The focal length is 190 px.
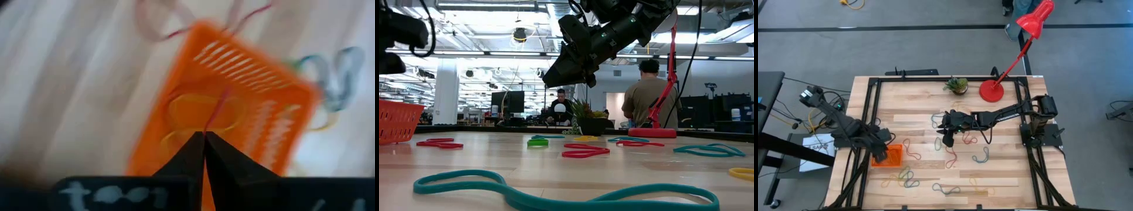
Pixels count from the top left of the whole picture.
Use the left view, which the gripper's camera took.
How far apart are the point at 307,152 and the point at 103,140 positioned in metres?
0.229

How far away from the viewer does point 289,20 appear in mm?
205

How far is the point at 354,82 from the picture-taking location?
23.6cm

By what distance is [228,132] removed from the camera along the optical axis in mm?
193

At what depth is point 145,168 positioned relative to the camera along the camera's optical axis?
0.176 m

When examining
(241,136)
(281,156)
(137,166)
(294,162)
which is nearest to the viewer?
(281,156)

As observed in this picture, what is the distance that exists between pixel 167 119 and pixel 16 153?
0.125 metres

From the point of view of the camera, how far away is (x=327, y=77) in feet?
0.739

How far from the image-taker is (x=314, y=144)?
0.229 meters

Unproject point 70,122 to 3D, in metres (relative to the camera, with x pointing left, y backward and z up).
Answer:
(0.101, -0.160, -0.013)

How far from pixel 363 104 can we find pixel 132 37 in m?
0.293

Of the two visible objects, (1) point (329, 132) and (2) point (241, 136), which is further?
(1) point (329, 132)

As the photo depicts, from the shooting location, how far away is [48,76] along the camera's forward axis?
15.3cm

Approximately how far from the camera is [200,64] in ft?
0.560

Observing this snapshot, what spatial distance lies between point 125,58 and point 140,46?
0.017 metres

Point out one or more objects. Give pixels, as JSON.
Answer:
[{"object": "yellow band", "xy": [196, 111]}, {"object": "thin red rubber band", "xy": [216, 109]}]

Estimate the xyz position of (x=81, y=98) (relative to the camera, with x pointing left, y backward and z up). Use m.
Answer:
(0.092, -0.161, 0.008)

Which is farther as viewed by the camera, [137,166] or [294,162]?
[294,162]
